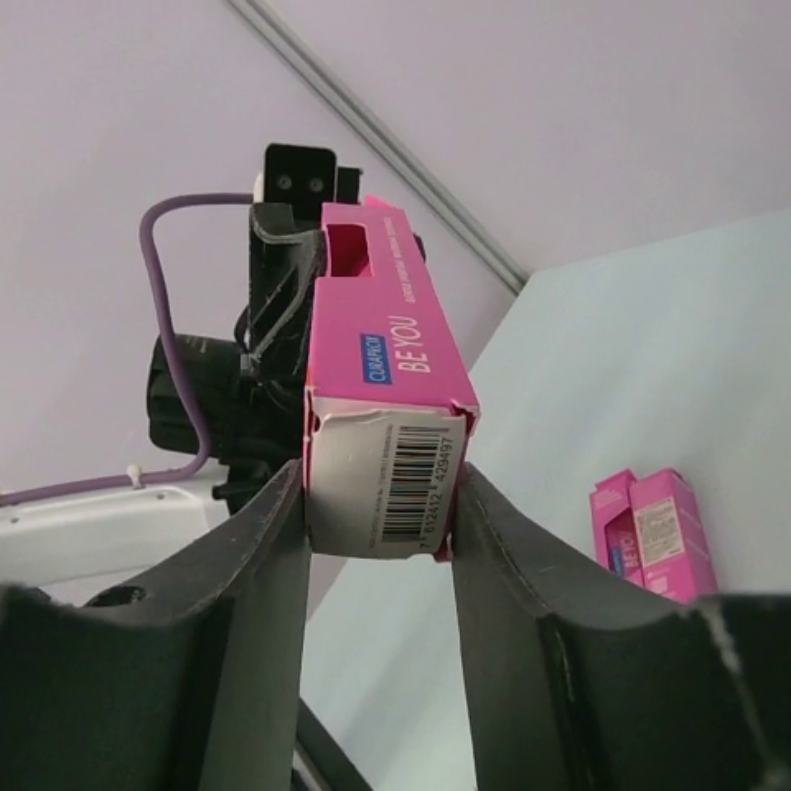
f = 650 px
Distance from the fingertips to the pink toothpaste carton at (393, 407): 0.035 meters.
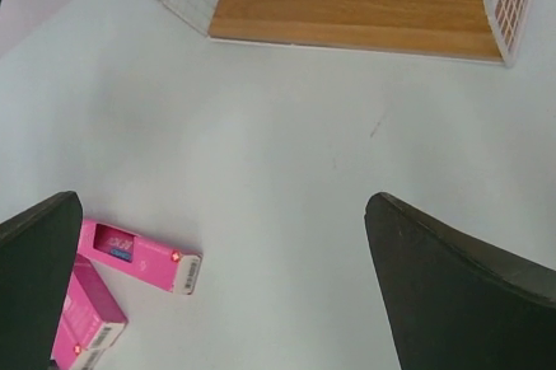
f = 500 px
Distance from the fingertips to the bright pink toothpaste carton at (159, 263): 0.321 meters.
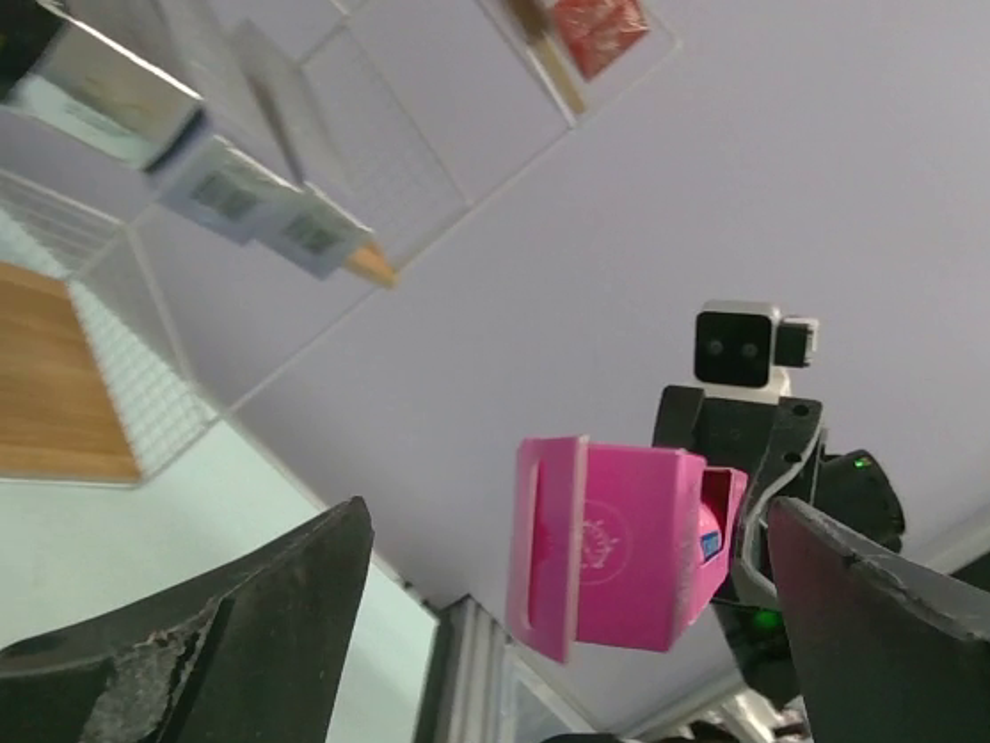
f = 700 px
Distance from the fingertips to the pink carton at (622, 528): 0.027 meters.
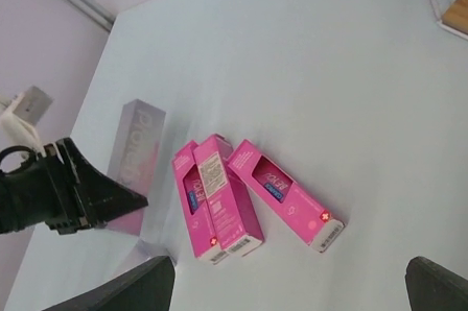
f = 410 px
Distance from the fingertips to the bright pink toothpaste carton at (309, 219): 0.241 meters.
